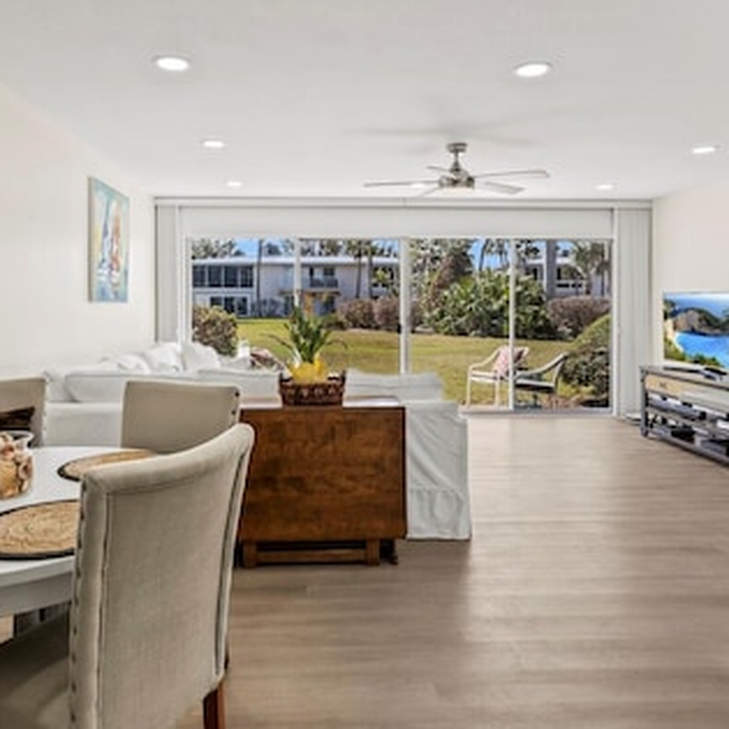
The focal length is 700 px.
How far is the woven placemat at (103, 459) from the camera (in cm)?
218.6
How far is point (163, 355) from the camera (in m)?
5.789
